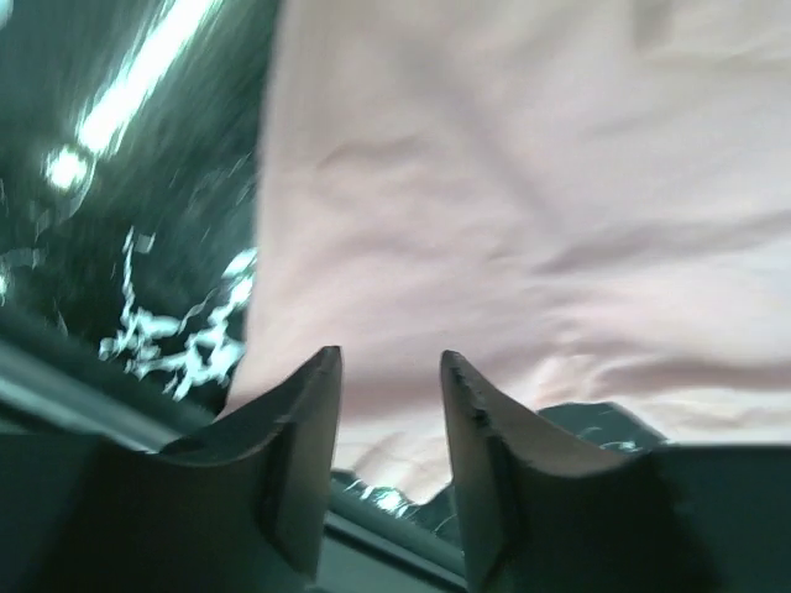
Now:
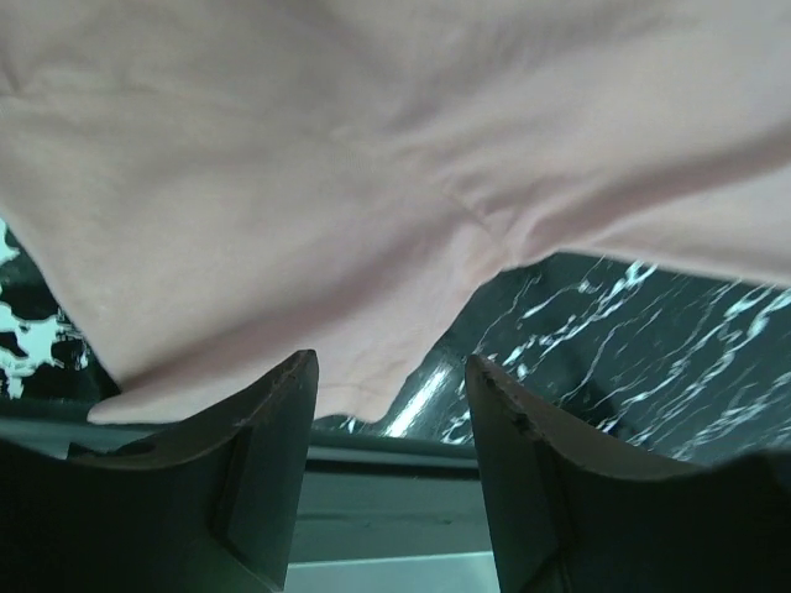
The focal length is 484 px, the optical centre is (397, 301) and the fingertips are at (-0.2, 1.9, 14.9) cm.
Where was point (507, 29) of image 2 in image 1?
[635, 234]
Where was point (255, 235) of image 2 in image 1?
[405, 314]
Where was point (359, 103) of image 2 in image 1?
[523, 246]
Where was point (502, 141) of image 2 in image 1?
[602, 303]
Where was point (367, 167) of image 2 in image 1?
[507, 290]
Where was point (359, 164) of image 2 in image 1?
[502, 287]
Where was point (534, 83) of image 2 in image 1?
[638, 273]
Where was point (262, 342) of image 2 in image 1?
[368, 402]
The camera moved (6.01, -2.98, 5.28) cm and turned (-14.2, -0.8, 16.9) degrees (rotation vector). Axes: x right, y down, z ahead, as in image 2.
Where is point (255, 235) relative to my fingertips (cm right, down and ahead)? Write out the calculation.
In image 1: (405, 314)
Lens distortion: small
With the camera's turn undone = (405, 314) rotated by (14.2, 0.8, -16.9) degrees = (398, 190)
Disparity in x = 398 - 255 = 143 px
Pixels from centre = 398 - 397 = 1 px
Depth = (focal length * move right - pixels from centre * move ahead) / disparity = (484 * 6.01 - 1 * 5.28) / 143 = (2908.84 - 5.28) / 143 = 2903.56 / 143 = 20.3 cm
Right of the camera = (x - centre x) * depth / focal length = (255 - 397) * 20.3 / 484 = -6.0 cm
Down from the camera = (y - centre y) * depth / focal length = (235 - 301) * 20.3 / 484 = -2.8 cm
From the fingertips = (right, down, depth) - fingertips = (-6.0, -2.8, 20.3) - (-0.2, 1.9, 14.9) = (-5.8, -4.7, 5.4) cm
Between the fingers? no
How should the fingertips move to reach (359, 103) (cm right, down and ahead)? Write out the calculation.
In image 1: (523, 246)
Lens distortion: small
With the camera's turn undone = (523, 246) rotated by (14.2, 0.8, -16.9) degrees = (498, 80)
Disparity in x = 498 - 359 = 139 px
Pixels from centre = 498 - 397 = 101 px
Depth = (focal length * move right - pixels from centre * move ahead) / disparity = (484 * 6.01 - 101 * 5.28) / 139 = (2908.84 - 533.28) / 139 = 2375.56 / 139 = 17.1 cm
Right of the camera = (x - centre x) * depth / focal length = (359 - 397) * 17.1 / 484 = -1.3 cm
Down from the camera = (y - centre y) * depth / focal length = (103 - 301) * 17.1 / 484 = -7.0 cm
From the fingertips = (right, down, depth) - fingertips = (-1.3, -7.0, 17.1) - (-0.2, 1.9, 14.9) = (-1.1, -8.9, 2.2) cm
Between the fingers? no
